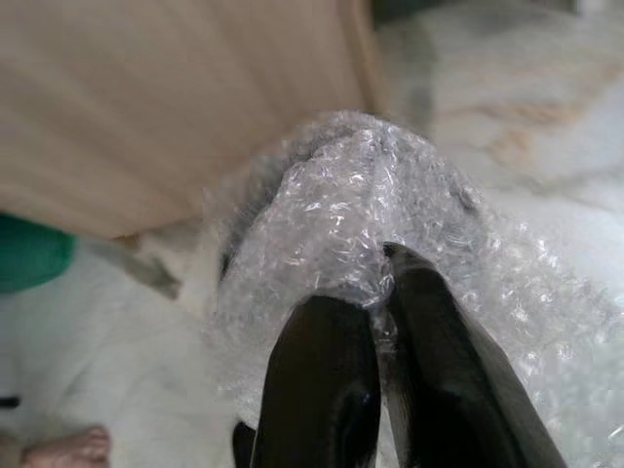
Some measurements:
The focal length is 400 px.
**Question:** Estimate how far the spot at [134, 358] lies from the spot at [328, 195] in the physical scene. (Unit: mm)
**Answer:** around 851 mm

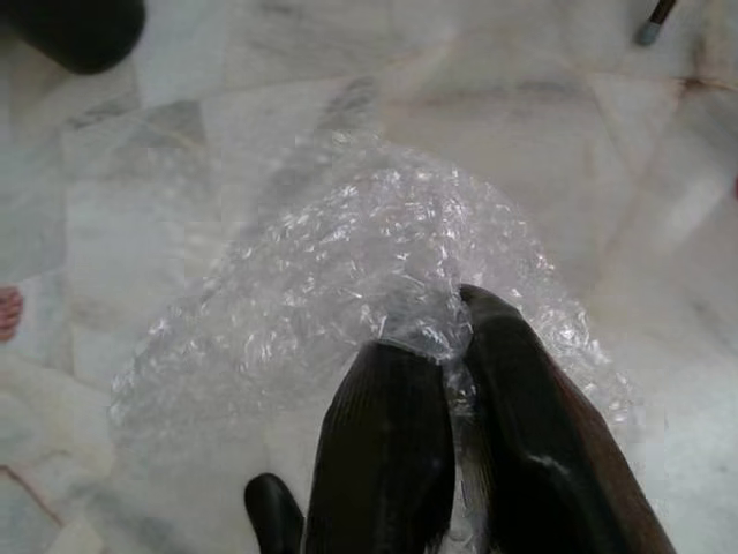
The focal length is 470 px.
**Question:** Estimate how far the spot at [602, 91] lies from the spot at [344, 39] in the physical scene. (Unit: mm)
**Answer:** around 457 mm

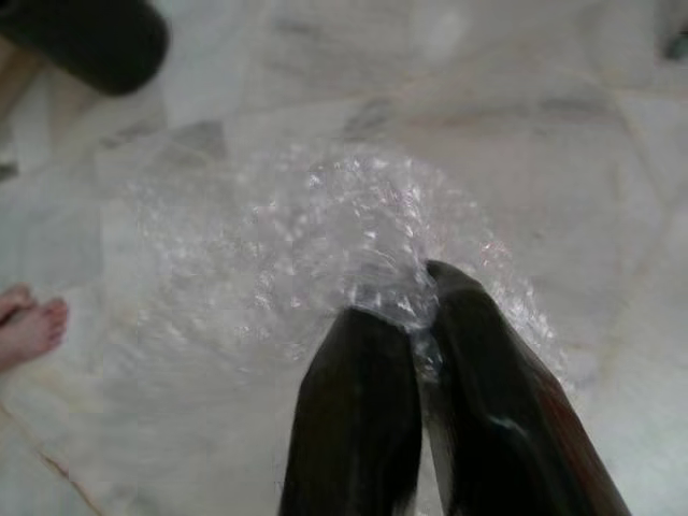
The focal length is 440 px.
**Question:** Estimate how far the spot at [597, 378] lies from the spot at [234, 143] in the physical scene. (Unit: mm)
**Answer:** around 730 mm

